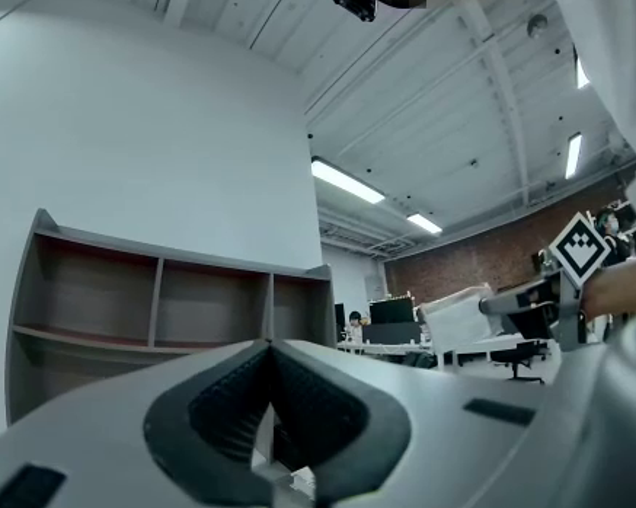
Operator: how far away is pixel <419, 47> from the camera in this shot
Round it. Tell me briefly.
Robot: Maybe 4 ft.
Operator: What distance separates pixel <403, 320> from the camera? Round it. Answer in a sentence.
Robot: The depth is 9 ft.
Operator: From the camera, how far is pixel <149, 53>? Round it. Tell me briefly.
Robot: Close to 2 ft.
